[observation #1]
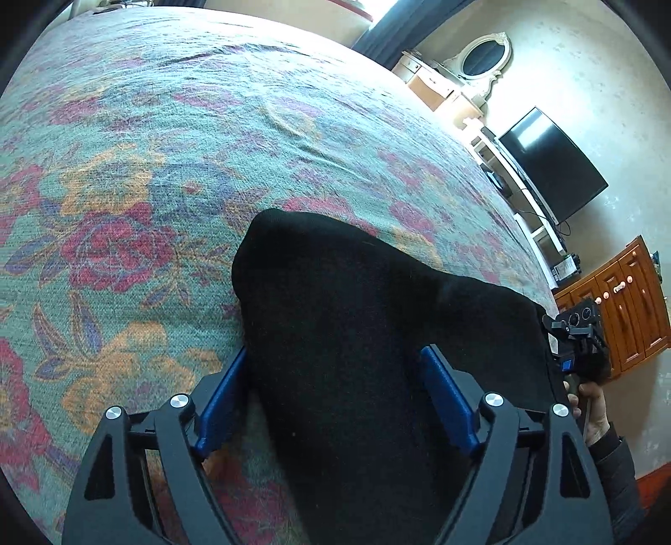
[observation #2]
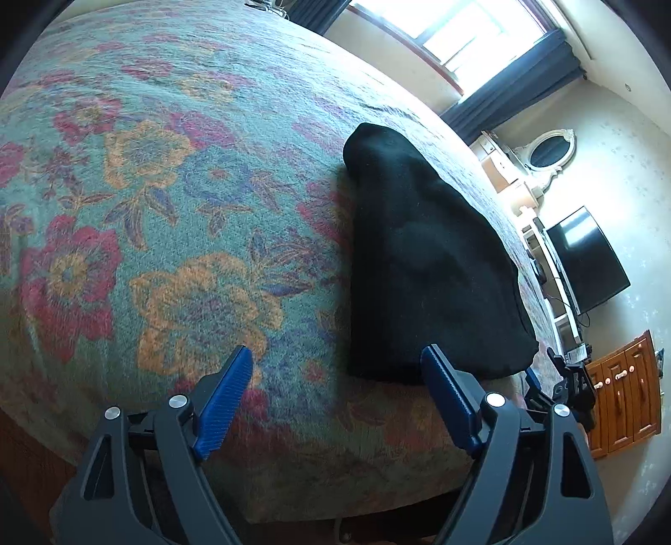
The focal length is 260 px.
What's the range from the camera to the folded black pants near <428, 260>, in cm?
16.3
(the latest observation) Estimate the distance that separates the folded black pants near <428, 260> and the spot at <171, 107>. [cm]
25.5
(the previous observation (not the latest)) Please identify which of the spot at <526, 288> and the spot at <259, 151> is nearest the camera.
spot at <259, 151>
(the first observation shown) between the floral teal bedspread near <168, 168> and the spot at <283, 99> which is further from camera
spot at <283, 99>
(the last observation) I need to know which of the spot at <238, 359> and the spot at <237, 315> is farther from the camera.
spot at <237, 315>
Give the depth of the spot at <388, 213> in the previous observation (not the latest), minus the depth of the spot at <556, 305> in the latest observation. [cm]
-117.1
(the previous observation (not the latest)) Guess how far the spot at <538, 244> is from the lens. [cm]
132.7
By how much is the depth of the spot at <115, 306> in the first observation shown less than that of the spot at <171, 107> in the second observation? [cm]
6.9
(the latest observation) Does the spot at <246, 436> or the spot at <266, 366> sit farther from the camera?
spot at <266, 366>
